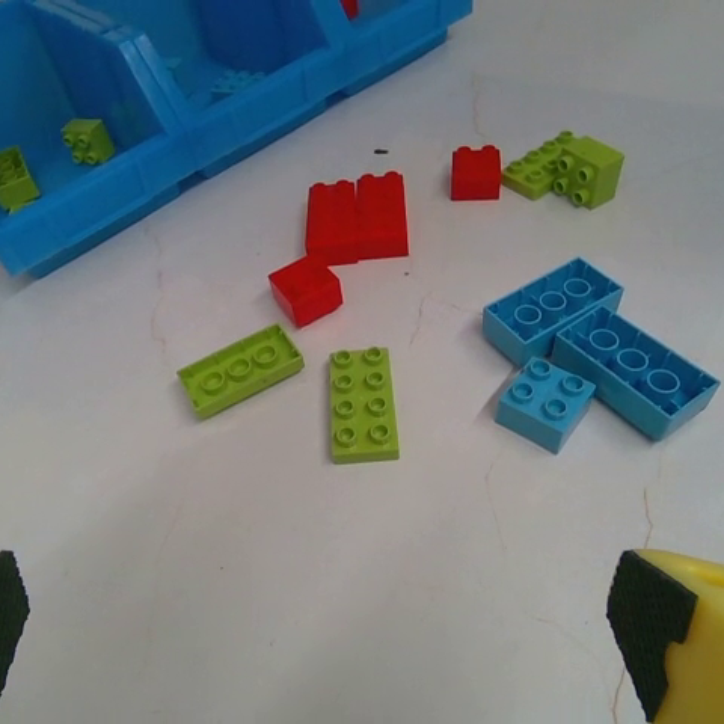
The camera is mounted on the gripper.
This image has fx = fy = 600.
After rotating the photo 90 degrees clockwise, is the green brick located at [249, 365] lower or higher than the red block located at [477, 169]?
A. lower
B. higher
B
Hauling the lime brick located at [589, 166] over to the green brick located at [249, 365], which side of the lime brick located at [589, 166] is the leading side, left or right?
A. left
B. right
A
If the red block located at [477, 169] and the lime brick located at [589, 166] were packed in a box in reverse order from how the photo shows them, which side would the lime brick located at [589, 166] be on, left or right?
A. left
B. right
A
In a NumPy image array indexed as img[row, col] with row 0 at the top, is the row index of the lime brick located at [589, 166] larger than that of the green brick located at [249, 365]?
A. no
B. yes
A
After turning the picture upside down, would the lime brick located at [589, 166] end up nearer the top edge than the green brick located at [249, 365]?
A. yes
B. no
B
